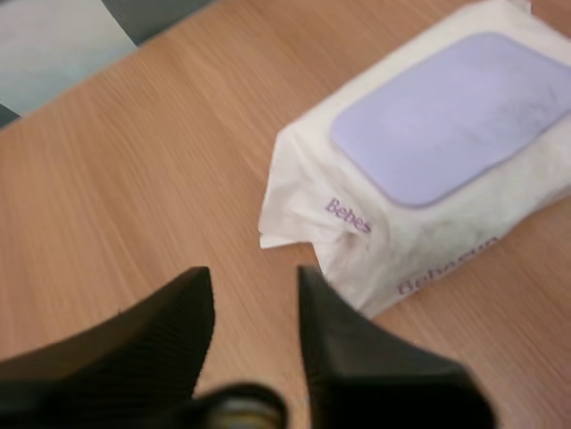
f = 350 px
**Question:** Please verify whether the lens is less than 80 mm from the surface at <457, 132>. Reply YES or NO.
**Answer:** NO

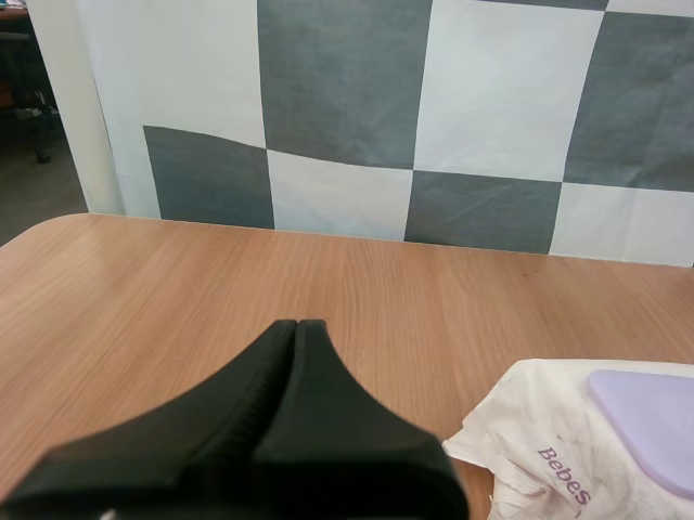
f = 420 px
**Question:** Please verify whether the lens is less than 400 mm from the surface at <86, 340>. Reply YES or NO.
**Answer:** YES

